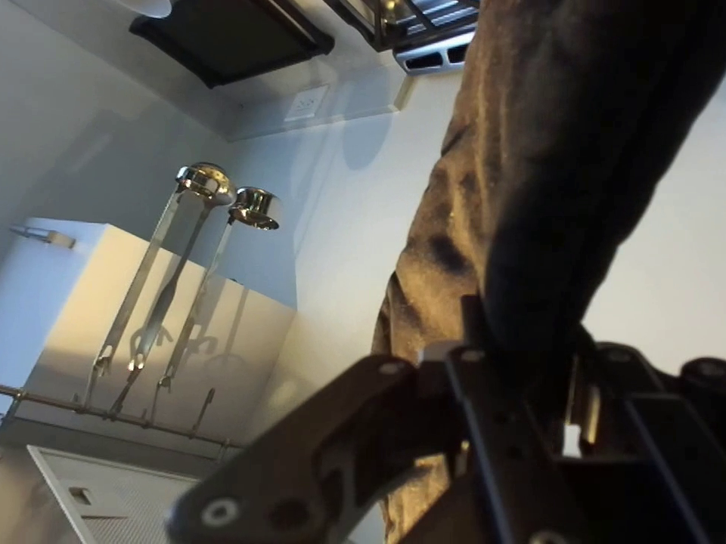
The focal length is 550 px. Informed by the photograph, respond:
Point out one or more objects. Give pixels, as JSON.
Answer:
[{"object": "mitt", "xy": [445, 226]}]

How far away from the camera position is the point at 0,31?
1.195m

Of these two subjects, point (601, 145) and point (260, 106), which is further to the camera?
point (260, 106)

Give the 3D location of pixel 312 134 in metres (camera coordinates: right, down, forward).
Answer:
(-0.105, -0.293, 1.191)

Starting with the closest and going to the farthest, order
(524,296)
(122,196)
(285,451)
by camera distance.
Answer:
(285,451), (524,296), (122,196)

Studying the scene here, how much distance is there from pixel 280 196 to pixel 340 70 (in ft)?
0.934

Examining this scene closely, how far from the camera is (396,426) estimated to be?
0.116 meters

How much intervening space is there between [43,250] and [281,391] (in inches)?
18.94

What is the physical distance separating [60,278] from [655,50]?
0.872 metres

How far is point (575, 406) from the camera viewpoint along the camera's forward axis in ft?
0.444

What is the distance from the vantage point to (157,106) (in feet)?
4.640

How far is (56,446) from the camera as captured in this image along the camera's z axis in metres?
0.619

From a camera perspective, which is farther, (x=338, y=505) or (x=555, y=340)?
(x=555, y=340)

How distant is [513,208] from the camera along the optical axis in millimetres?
120

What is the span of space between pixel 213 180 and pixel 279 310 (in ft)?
0.871

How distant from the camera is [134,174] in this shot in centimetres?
138.0

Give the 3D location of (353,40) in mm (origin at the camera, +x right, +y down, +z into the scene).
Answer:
(-16, -429, 1034)

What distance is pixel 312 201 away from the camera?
1.076m
